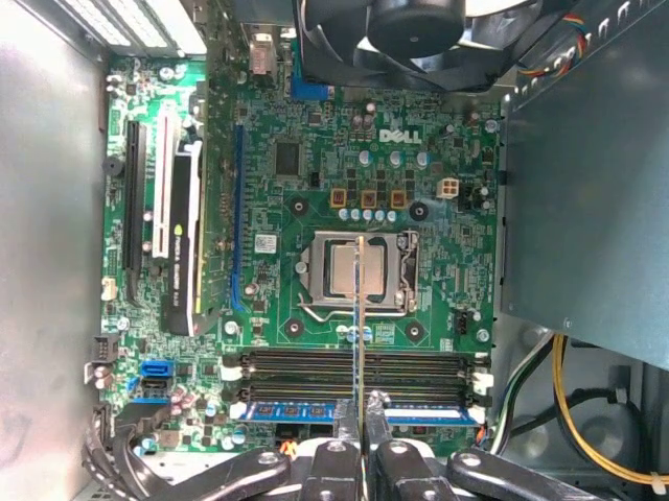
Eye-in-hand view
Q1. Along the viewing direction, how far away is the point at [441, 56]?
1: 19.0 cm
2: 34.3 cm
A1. 1: 19.0 cm

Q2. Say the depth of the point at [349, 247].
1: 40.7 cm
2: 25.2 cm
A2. 2: 25.2 cm

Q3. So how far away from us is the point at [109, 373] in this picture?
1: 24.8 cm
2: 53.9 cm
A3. 1: 24.8 cm

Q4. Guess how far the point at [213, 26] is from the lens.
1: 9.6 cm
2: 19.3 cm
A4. 2: 19.3 cm

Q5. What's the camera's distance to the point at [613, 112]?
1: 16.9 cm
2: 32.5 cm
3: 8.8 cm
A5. 1: 16.9 cm

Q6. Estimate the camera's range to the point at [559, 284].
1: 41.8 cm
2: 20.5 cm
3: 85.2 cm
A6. 2: 20.5 cm

